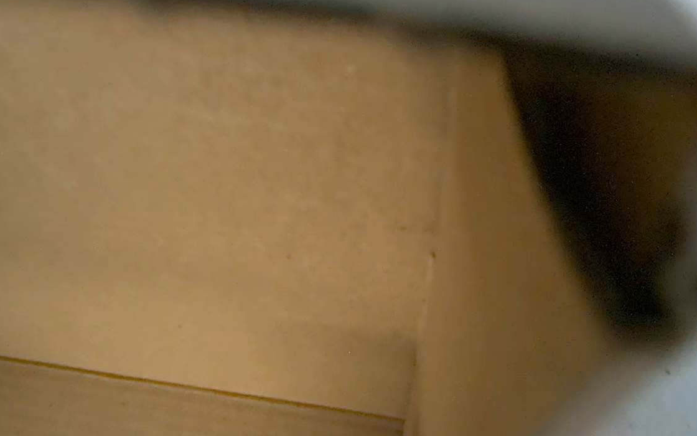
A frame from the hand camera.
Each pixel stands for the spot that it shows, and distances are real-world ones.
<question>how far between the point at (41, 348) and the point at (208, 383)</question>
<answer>The point at (208, 383) lies at a distance from the point at (41, 348) of about 56 mm.</answer>
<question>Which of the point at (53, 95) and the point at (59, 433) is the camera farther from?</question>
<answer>Of the point at (53, 95) and the point at (59, 433), the one with the larger depth is the point at (59, 433).</answer>
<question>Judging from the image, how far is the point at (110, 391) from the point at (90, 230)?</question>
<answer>Measured point to point, the point at (110, 391) and the point at (90, 230) are 77 mm apart.</answer>
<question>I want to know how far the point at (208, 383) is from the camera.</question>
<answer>Seen from the camera, the point at (208, 383) lies at a depth of 160 mm.</answer>
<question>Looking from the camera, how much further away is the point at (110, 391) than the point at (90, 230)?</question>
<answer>Relative to the camera, the point at (110, 391) is deeper than the point at (90, 230) by 51 mm.</answer>
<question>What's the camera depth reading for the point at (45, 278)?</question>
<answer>Relative to the camera, the point at (45, 278) sits at a depth of 137 mm.</answer>
